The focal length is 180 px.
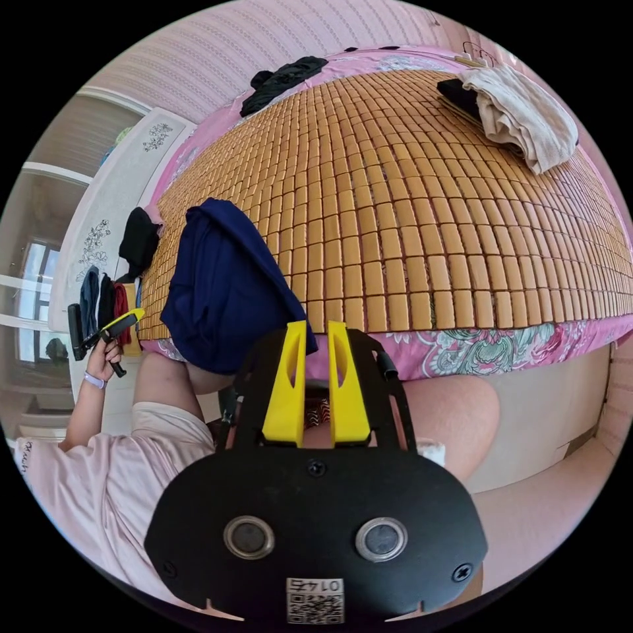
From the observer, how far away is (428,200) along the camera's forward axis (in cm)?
16.7

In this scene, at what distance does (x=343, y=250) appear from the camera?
0.209 metres

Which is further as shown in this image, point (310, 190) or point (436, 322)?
point (310, 190)

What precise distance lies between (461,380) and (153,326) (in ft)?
2.365

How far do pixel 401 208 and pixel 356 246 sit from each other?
0.074m

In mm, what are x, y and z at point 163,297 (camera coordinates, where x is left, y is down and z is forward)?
(435, -76, 421)

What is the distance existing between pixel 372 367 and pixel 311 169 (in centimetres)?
32.1

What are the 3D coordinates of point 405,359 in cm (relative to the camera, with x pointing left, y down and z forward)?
(-9.6, 3.9, 18.2)

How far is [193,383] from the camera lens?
1.670 ft

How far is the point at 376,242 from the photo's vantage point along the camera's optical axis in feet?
0.631

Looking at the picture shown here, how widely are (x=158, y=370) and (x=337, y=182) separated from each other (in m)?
0.617

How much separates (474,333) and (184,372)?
66.8 cm

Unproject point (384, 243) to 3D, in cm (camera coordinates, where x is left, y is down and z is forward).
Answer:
(-7.7, -9.0, 18.8)

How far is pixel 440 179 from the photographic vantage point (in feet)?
0.522

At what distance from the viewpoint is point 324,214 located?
0.225m

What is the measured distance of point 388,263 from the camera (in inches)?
7.27

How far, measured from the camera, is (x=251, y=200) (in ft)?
0.971

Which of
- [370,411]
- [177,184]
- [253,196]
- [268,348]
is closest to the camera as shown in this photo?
[370,411]

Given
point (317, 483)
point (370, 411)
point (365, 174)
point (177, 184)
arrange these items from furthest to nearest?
point (177, 184) > point (365, 174) > point (370, 411) > point (317, 483)

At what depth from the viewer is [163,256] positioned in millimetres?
454

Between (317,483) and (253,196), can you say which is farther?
(253,196)

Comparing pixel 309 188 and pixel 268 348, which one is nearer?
pixel 268 348

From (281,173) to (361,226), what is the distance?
0.218m
